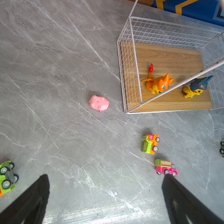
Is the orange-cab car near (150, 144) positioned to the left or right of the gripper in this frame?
right
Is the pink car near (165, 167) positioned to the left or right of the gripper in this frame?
right
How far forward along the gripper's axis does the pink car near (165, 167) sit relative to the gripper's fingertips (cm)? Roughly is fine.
15
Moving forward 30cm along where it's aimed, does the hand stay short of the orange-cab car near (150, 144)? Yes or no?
no
